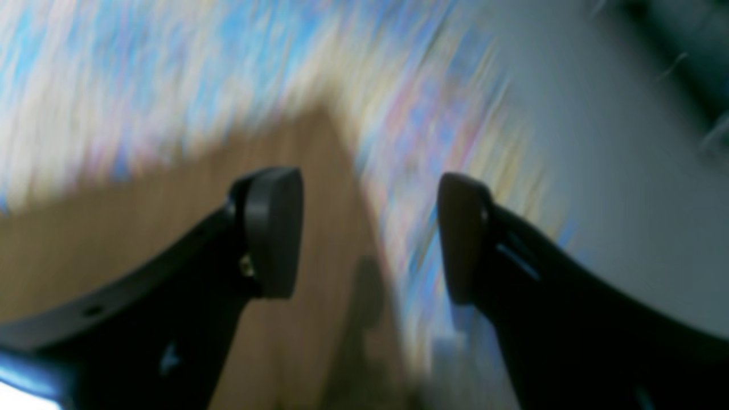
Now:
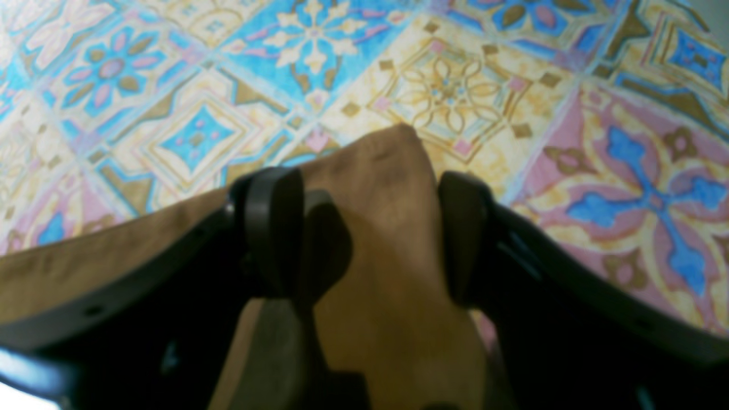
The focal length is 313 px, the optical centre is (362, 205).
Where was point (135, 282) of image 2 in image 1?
on the gripper
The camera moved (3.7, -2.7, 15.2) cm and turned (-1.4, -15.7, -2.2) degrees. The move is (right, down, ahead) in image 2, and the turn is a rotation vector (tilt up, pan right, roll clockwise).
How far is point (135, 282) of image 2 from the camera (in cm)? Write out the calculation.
In image 1: it moves with the camera, so can't triangulate
Depth ≈ 6.0 cm
